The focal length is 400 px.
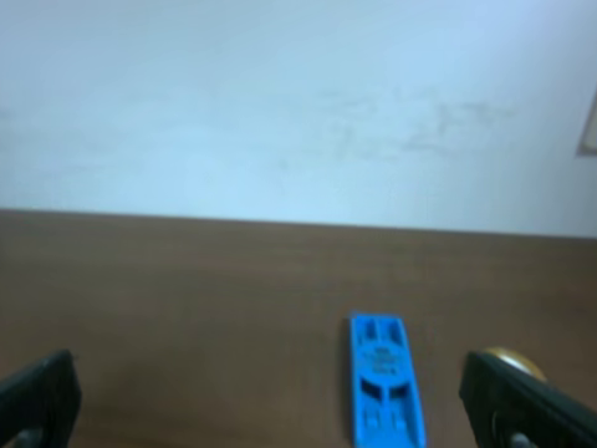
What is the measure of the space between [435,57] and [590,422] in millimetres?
546

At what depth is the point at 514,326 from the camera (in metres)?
0.452

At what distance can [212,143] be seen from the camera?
61.5 centimetres

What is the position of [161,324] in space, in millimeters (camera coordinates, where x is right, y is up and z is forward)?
(-153, -111, 439)

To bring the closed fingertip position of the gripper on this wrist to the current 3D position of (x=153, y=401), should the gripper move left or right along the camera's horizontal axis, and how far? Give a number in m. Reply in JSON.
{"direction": "left", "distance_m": 0.123}

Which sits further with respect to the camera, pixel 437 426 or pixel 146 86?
pixel 146 86

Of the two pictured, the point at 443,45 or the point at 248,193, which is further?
the point at 248,193

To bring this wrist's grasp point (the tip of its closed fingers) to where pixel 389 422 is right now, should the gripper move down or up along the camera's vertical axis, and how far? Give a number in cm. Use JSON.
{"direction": "down", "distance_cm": 12.6}

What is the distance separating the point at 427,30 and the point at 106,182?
538mm

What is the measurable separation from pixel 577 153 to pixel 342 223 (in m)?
0.340

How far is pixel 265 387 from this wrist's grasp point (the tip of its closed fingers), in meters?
0.298

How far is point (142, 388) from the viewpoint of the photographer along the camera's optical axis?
36.2cm

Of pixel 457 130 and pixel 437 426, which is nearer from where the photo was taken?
pixel 437 426

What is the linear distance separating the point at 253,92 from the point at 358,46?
0.156 m

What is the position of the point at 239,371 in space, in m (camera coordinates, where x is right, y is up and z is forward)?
(-0.057, -0.141, 0.384)

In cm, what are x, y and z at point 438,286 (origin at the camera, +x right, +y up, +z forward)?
(17.3, -7.8, 51.4)

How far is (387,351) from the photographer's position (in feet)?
1.229

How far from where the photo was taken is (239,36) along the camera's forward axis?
53.8 centimetres

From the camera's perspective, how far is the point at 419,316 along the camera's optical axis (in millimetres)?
462

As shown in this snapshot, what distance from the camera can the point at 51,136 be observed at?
24.79 inches

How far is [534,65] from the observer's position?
1.736 feet

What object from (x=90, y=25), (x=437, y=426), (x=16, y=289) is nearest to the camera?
(x=437, y=426)

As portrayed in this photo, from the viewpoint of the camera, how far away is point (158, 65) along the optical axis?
0.566 metres

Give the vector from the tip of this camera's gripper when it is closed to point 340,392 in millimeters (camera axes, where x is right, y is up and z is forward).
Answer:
(43, -117, 271)

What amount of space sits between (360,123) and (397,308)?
0.868ft

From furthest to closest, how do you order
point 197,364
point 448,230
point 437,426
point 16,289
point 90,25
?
1. point 448,230
2. point 90,25
3. point 16,289
4. point 197,364
5. point 437,426

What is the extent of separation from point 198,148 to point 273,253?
204mm
